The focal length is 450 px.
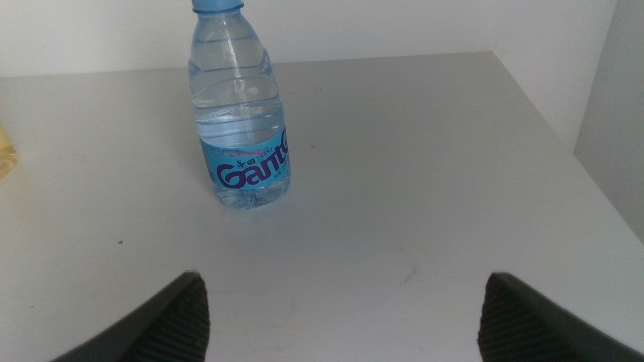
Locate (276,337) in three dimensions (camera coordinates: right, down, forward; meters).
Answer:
(-0.023, 0.090, 0.265)

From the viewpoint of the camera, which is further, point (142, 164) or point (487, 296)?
point (142, 164)

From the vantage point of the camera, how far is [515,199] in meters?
0.357

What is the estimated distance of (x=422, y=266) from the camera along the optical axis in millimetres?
304

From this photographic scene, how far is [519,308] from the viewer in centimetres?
9.7

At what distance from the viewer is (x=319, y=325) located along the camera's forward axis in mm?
270

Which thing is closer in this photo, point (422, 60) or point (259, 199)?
point (259, 199)

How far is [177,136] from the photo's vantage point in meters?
0.478

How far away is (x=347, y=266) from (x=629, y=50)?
1.665 ft

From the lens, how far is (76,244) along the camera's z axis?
0.344 meters

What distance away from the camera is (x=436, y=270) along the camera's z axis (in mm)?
299

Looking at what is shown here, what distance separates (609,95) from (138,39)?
0.645m

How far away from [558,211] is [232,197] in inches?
9.70

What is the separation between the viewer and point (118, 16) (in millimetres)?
597

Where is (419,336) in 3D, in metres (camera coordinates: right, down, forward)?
(0.059, 0.087, 0.259)

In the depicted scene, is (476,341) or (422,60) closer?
(476,341)

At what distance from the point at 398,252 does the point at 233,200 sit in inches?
5.21
